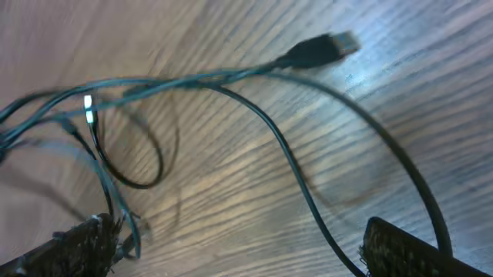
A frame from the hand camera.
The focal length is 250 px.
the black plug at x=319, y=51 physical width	19 millimetres.
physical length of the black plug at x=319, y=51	51 millimetres.
